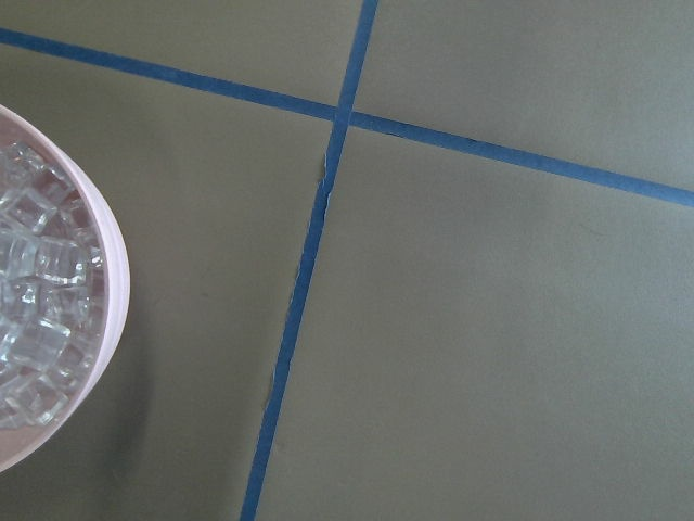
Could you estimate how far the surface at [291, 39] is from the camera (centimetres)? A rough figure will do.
34
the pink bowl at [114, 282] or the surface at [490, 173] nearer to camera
pink bowl at [114, 282]
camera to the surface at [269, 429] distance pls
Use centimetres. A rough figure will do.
34
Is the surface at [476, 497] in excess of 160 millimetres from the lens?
yes
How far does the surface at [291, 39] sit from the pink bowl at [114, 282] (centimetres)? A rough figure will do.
20
